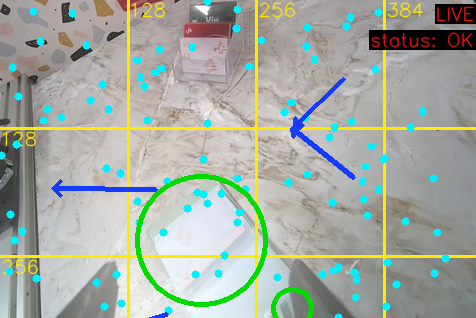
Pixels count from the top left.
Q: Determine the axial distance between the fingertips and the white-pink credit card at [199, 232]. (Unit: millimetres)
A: 131 millimeters
